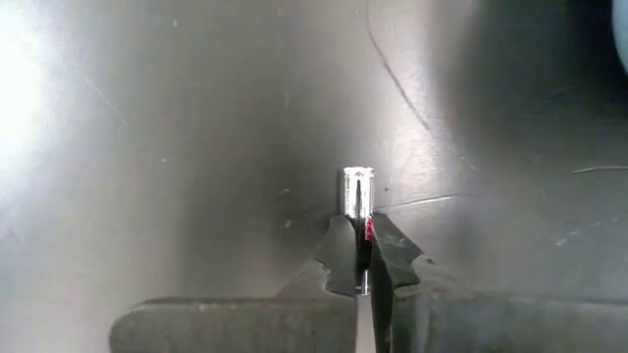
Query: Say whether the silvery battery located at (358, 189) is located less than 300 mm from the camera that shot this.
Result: yes
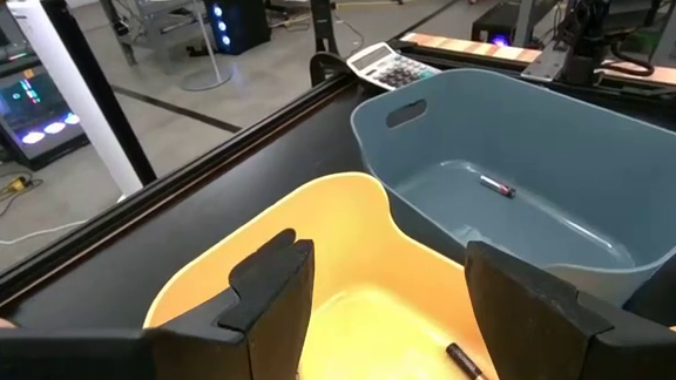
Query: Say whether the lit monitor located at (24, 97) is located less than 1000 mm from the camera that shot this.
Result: no
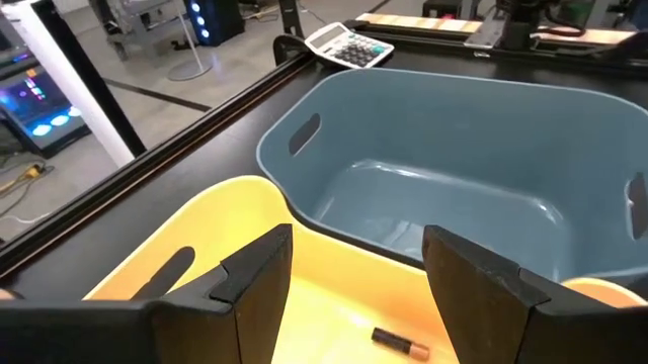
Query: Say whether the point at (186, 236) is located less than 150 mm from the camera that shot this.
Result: no
